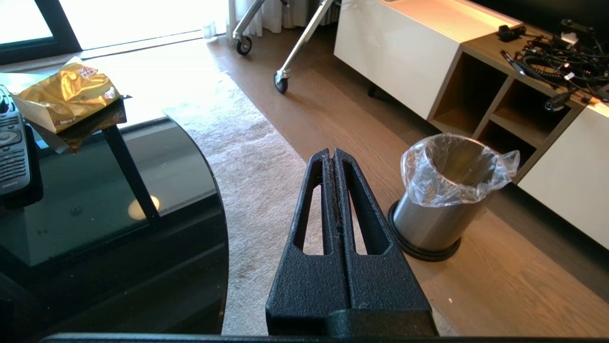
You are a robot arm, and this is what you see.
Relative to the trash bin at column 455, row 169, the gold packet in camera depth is closer.
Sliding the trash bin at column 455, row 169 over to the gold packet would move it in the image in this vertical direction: up.
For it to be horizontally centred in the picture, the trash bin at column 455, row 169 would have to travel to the left.
